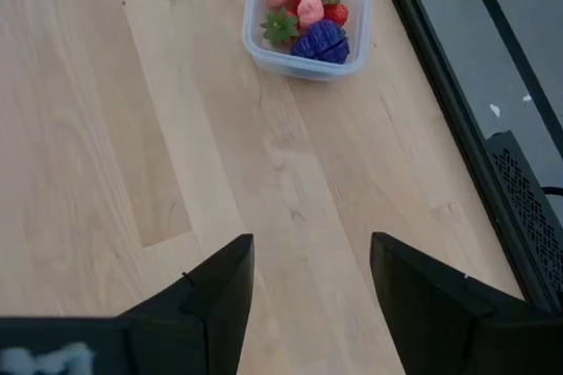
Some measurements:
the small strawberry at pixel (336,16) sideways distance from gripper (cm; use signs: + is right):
4.9
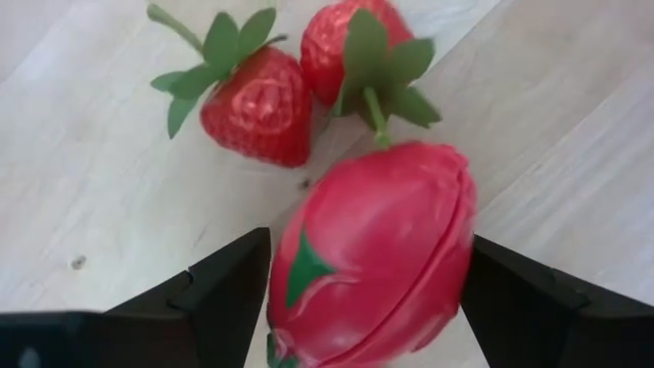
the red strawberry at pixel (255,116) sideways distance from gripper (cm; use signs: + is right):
-2.8
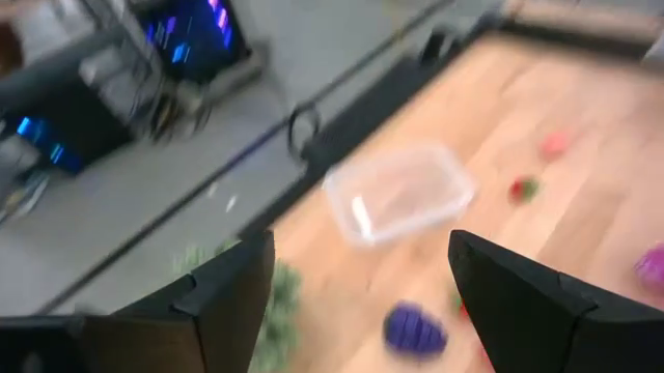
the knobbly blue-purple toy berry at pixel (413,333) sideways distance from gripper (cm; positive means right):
6.6
